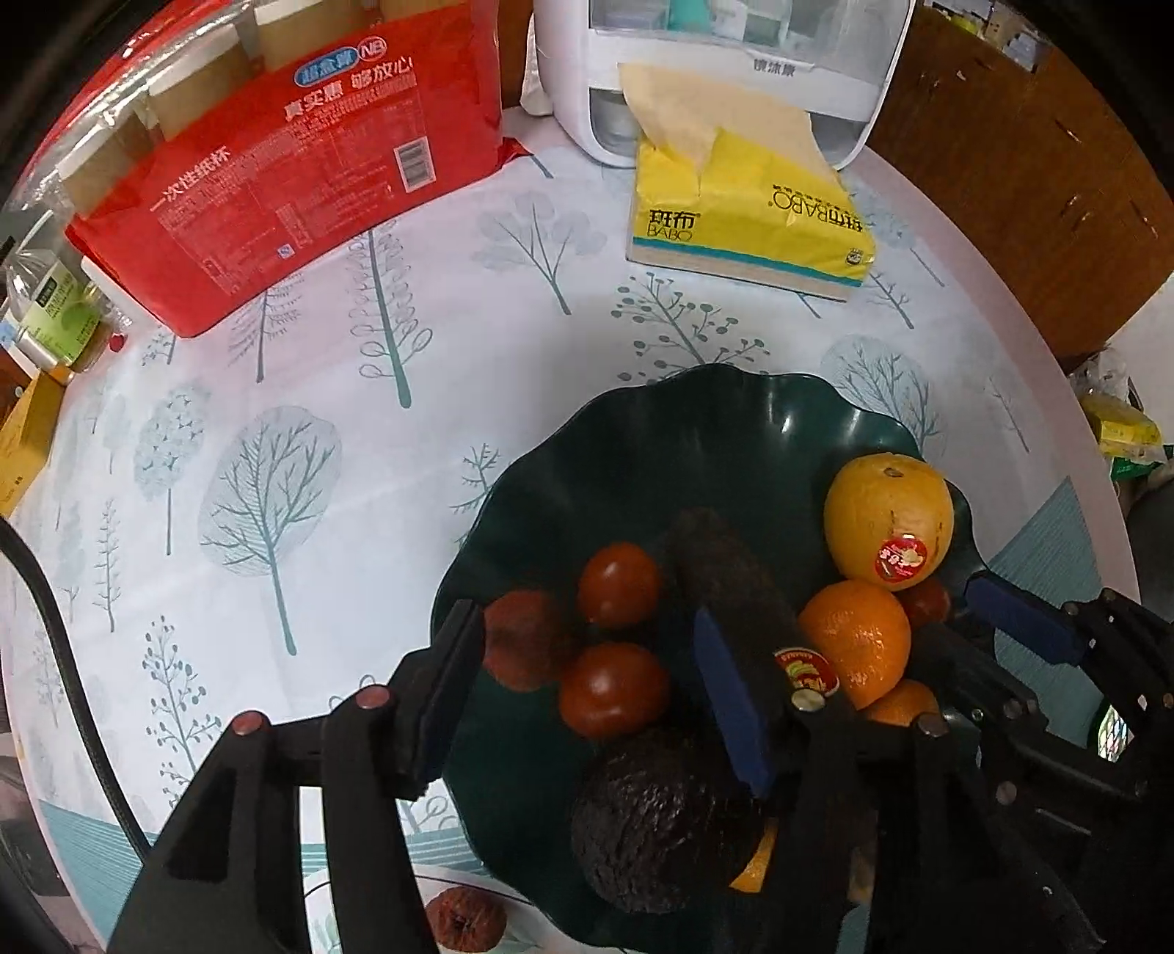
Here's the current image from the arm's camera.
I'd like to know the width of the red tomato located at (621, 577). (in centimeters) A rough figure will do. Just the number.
3
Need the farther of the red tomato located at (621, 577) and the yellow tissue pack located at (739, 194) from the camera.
yellow tissue pack
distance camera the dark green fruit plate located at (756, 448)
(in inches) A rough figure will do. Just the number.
7
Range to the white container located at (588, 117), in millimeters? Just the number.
210
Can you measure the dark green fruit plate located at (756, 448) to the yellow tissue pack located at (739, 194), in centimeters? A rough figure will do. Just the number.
13
